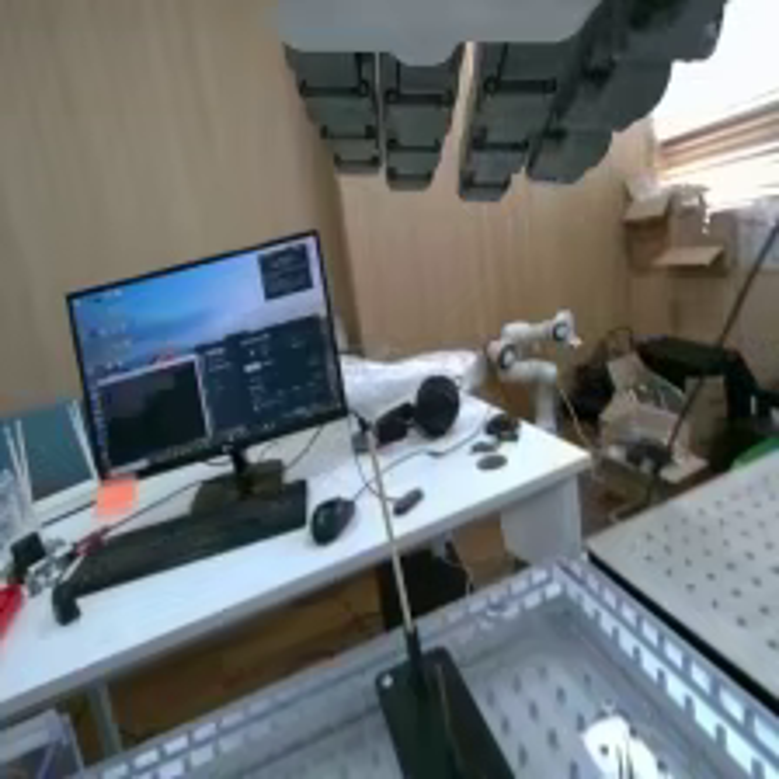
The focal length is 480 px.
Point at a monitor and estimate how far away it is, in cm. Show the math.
Location: (217, 366)
Edge pixels: (83, 389), (329, 325)
Apparent size = sqrt((329 - 83)^2 + (389 - 325)^2) = 254 px
Physical size: about 52.0 cm
Depth = focal length * physical size / apparent size = 480 * 52.0 / 254 = 98.3 cm
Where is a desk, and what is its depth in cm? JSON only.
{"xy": [297, 575], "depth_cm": 72.0}
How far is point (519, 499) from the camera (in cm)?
81.4
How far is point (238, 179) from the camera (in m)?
2.42
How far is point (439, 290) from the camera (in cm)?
264.4
